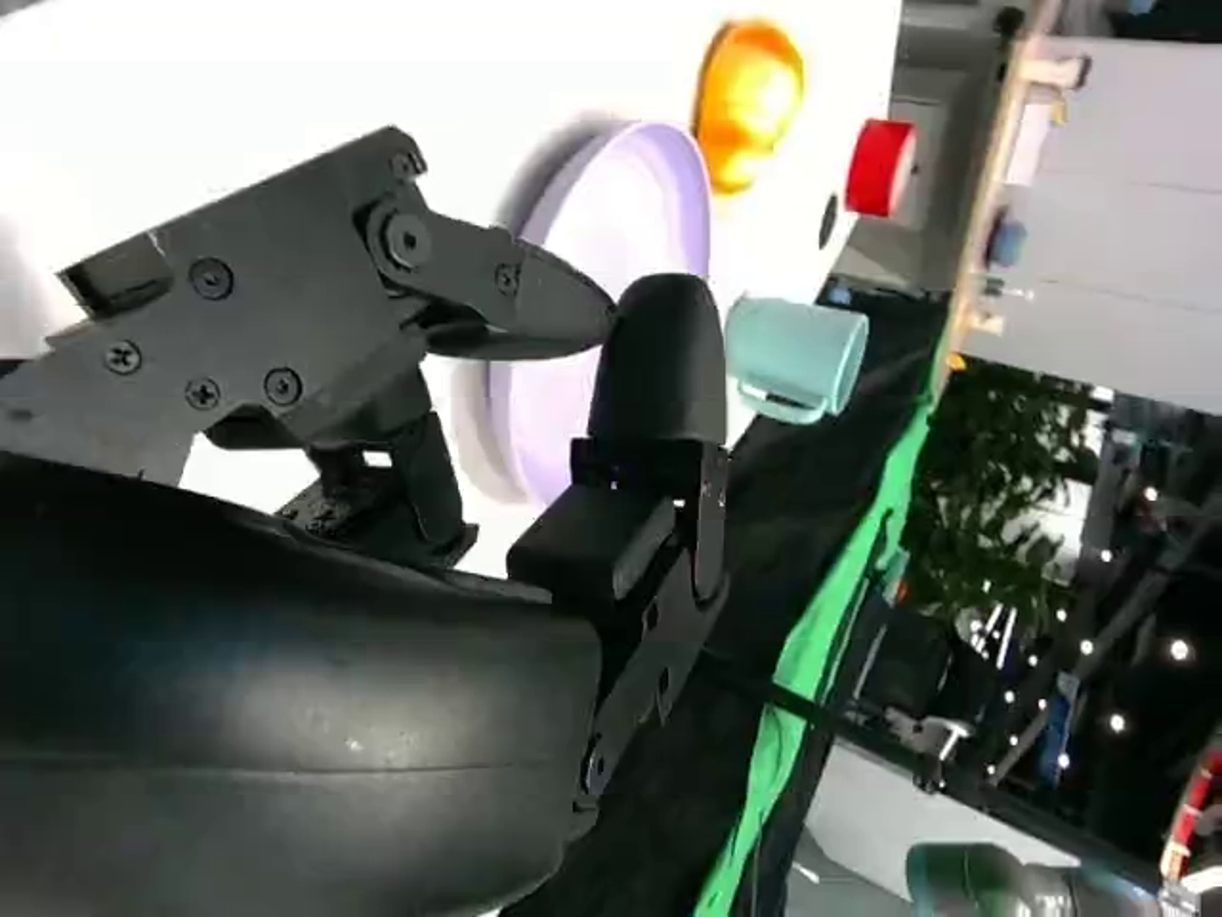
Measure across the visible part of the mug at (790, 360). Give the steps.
Actual size ~ 9.2 cm
Edges: (780, 420), (801, 304)
Apparent size = sqrt((801 - 780)**2 + (420 - 304)**2) = 118 px
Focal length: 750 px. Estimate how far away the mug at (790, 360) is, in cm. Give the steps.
Distance from the camera = focal length * actual size / apparent size = 750 * 9.2 / 118 = 58.5 cm
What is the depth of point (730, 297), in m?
0.573
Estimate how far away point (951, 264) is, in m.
2.131
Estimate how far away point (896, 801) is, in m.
1.651
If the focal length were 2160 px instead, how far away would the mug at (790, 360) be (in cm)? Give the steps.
Distance from the camera = focal length * actual size / apparent size = 2160 * 9.2 / 118 = 168.4 cm
